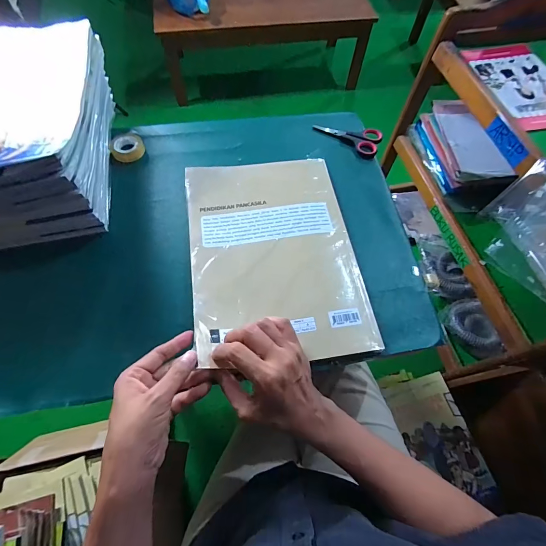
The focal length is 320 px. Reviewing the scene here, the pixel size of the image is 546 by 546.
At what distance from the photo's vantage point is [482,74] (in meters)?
0.724

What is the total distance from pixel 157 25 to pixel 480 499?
74.28 inches

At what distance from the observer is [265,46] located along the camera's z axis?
1.594 meters

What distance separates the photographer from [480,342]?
0.952m

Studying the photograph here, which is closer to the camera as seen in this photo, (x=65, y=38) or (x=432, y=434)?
(x=65, y=38)

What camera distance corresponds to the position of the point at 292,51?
5.368 feet

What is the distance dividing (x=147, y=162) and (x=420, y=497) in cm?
54.3

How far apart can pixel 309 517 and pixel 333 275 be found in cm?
25.0

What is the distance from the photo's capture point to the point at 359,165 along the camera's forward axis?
0.506 metres

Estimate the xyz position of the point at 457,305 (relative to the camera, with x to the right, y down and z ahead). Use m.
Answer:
(0.584, 0.103, 1.017)

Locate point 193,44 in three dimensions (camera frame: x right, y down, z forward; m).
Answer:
(-0.373, -1.073, 1.505)

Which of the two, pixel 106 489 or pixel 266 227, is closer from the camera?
pixel 106 489

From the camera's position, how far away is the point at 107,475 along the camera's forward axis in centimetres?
25.6

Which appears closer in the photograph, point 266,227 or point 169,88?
point 266,227

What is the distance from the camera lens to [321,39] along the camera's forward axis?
1.585 meters

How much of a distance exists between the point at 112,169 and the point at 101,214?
105 mm

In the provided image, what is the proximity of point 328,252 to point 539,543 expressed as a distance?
33.2 cm

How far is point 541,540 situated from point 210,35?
75.04 inches

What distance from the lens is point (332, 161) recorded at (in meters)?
0.505

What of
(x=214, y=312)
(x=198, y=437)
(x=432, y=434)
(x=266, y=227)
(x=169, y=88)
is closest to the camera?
(x=214, y=312)

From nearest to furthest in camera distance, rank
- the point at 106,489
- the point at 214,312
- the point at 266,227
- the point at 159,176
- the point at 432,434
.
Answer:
the point at 106,489
the point at 214,312
the point at 266,227
the point at 159,176
the point at 432,434

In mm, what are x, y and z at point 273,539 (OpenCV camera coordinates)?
(1, 231, 278)

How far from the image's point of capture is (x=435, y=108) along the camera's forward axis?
88.6cm
